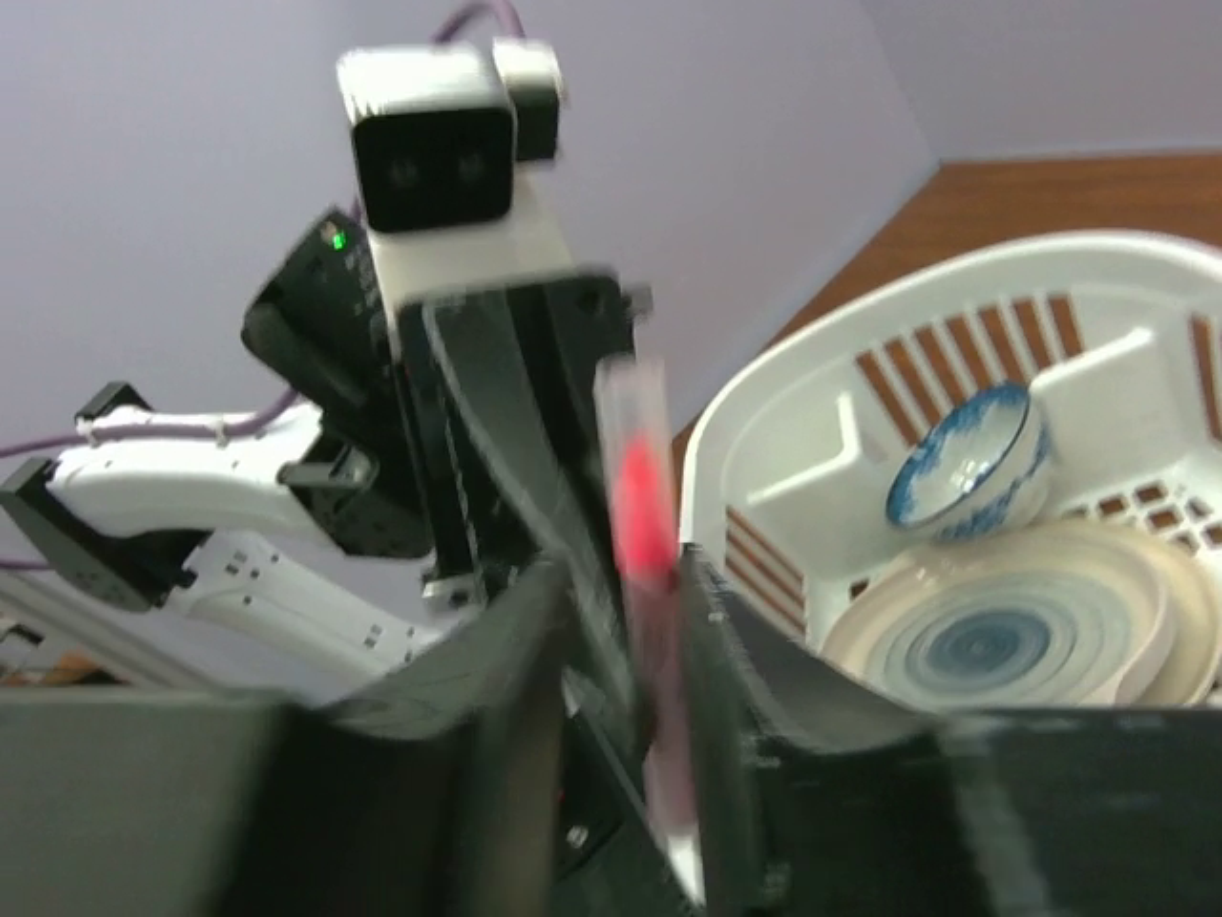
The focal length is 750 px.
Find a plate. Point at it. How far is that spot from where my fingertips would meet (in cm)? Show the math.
Where the fingertips would meet: pixel (618, 560), depth ≈ 14.9 cm
Plate: pixel (1045, 616), depth ≈ 40.4 cm
Ahead = object depth - fingertip depth = 40.4 - 14.9 = 25.5 cm
Right of the fingertips ≈ 22.9 cm
Down from the fingertips ≈ 6.1 cm
Distance = √(ahead² + right² + down²) = √(25.5² + 22.9² + 6.1²) = 34.8 cm
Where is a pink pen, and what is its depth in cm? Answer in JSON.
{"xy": [631, 390], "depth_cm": 13.2}
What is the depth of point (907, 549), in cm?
51.0
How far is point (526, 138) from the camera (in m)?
0.206
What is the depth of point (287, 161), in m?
0.672
